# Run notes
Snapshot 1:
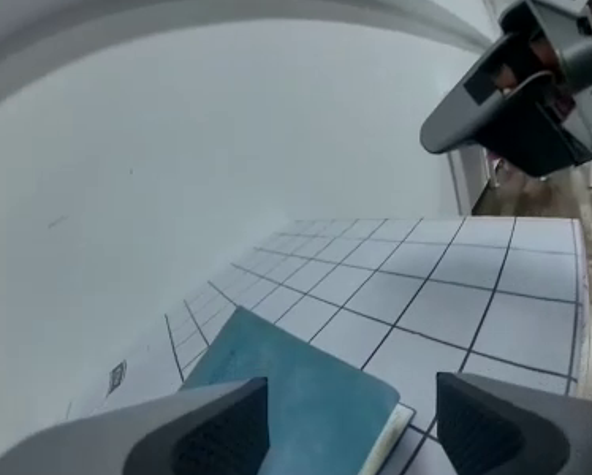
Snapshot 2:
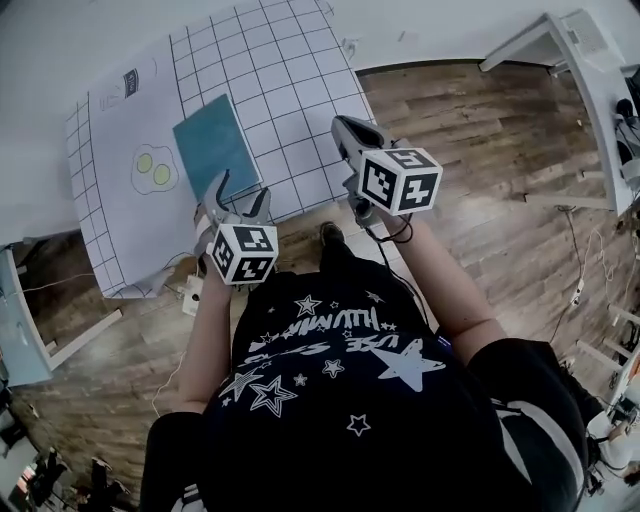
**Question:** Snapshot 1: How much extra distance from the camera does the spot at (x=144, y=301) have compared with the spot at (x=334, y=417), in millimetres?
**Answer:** The offset in depth of the spot at (x=144, y=301) relative to the spot at (x=334, y=417) is 365 millimetres.

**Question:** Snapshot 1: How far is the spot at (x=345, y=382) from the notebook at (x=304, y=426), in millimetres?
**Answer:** The distance of the spot at (x=345, y=382) from the notebook at (x=304, y=426) is about 36 millimetres.

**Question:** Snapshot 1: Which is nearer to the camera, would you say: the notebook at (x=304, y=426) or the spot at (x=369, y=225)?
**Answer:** From the camera's viewpoint, the closer of the notebook at (x=304, y=426) and the spot at (x=369, y=225) is the notebook at (x=304, y=426).

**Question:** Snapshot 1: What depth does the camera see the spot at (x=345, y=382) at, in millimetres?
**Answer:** Relative to the camera, the spot at (x=345, y=382) sits at a depth of 123 millimetres.

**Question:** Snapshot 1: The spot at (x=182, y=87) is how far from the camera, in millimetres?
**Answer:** The spot at (x=182, y=87) lies at roughly 502 millimetres from the camera.

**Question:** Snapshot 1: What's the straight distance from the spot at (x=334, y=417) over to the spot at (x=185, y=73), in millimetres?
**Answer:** The direct distance between the spot at (x=334, y=417) and the spot at (x=185, y=73) works out to 675 millimetres.

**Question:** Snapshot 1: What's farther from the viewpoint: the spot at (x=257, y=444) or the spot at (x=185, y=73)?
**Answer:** As for the spot at (x=257, y=444) and the spot at (x=185, y=73), the farther away is the spot at (x=185, y=73).

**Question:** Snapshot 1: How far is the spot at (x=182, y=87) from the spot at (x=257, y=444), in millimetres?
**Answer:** Measured point to point, the spot at (x=182, y=87) and the spot at (x=257, y=444) are 643 millimetres apart.

